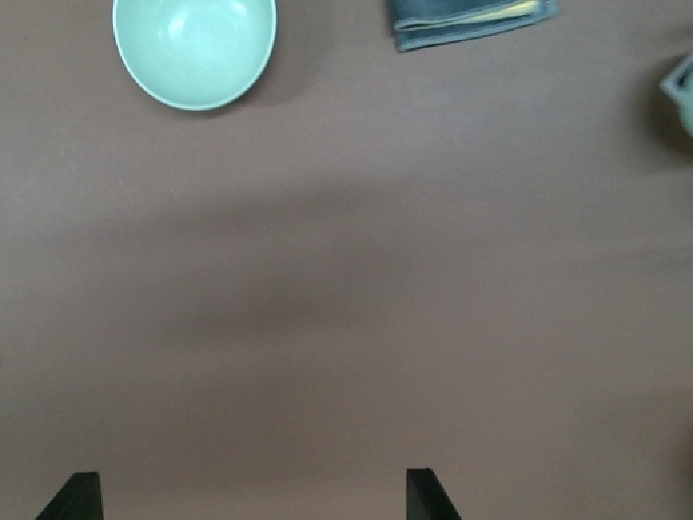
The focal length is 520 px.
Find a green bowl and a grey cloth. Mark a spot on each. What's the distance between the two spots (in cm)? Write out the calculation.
Green bowl: pixel (194, 31), depth ≈ 45.2 cm
Grey cloth: pixel (468, 0), depth ≈ 41.2 cm
Difference in the image plane ≈ 22.7 cm
Depth difference = 45.2 - 41.2 = 4.0 cm
Total distance = √(difference in the image plane² + depth difference²) = √(22.7² + 4.0²) = 23.0 cm
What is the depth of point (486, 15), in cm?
41.3
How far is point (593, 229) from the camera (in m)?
0.449
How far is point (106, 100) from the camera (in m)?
0.493
